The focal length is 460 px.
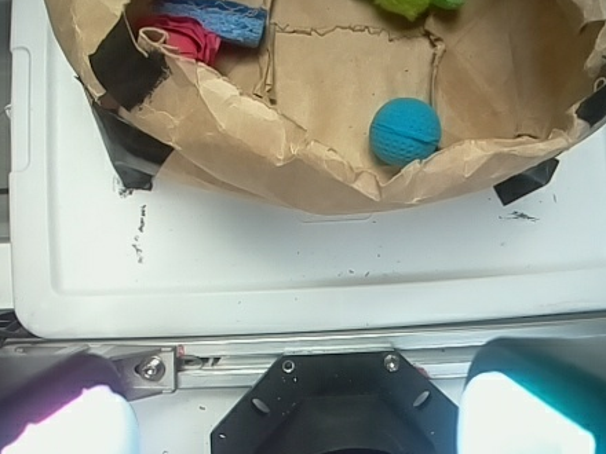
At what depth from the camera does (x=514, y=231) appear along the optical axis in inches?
11.36

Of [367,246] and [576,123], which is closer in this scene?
[576,123]

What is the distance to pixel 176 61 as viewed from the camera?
15.6 cm

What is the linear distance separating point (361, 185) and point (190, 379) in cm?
18.5

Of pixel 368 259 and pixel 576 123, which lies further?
pixel 368 259

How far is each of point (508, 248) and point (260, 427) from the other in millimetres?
187

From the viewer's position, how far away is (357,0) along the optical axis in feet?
0.96

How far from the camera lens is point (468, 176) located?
0.16 metres

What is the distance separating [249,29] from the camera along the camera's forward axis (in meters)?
0.26

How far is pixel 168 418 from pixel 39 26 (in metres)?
0.28

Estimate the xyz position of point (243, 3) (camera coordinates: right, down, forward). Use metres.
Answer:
(-0.038, -0.144, 0.286)

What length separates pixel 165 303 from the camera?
0.912ft

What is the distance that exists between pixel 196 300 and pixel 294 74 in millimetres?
154

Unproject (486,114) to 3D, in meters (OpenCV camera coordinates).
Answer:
(0.115, -0.070, 0.285)

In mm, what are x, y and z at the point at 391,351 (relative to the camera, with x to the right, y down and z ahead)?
(52, 73, 270)

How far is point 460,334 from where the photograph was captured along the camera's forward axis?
0.924 ft

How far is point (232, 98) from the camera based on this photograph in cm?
16.1

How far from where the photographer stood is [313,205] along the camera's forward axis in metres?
0.18

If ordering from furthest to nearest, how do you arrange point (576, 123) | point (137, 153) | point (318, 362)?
point (318, 362) > point (137, 153) > point (576, 123)

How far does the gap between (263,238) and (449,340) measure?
5.12 inches

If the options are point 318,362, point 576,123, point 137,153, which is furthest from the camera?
point 318,362

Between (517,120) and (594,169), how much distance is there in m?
0.06
